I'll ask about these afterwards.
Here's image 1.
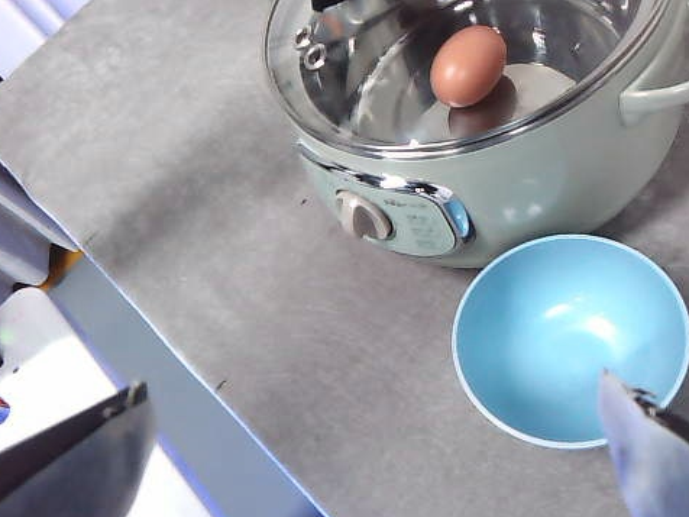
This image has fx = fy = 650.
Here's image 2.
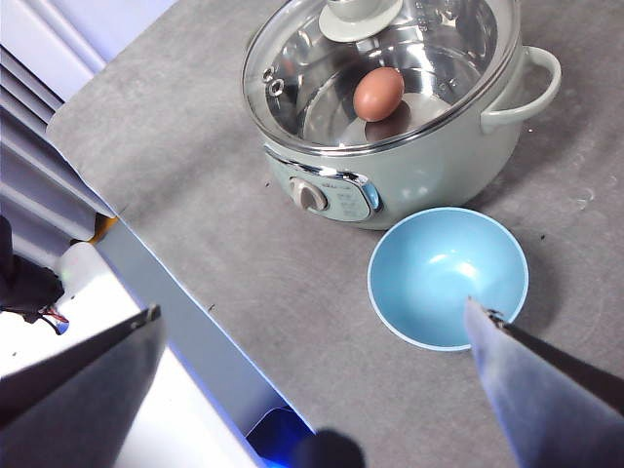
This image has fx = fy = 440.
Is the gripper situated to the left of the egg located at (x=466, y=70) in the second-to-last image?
yep
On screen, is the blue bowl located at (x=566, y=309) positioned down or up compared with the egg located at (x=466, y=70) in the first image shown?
down
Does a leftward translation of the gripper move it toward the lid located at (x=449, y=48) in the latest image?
nope
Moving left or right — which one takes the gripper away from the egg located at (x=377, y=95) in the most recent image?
left
